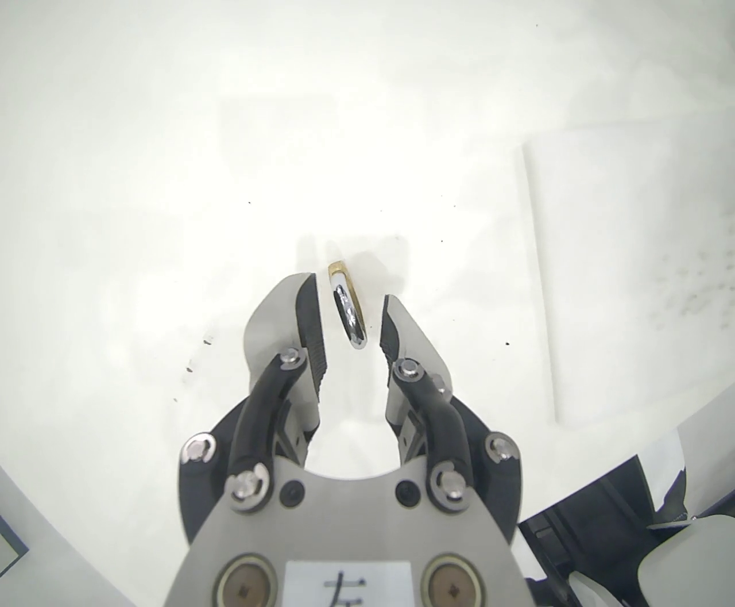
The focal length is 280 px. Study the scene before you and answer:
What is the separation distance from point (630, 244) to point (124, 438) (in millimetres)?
380

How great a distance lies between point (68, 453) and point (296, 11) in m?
0.34

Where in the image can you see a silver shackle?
[349,313]

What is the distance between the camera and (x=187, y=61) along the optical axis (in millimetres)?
146

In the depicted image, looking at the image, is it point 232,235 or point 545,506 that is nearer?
point 232,235

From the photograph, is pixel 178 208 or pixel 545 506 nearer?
pixel 178 208

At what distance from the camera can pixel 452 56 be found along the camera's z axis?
151 millimetres

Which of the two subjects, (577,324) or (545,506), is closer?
(577,324)

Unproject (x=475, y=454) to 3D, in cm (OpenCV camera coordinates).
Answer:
(3.2, 4.1, 7.3)

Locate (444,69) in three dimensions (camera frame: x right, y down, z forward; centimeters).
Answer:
(5.1, -13.5, 15.2)

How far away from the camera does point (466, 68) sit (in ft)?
0.50

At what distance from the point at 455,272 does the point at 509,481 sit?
129mm

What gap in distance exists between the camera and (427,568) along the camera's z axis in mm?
48

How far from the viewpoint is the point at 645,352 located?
0.19 meters

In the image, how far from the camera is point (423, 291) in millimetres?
176

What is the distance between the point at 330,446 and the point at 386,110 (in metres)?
0.22

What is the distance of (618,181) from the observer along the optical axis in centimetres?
16.5

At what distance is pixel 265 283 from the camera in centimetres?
17.2
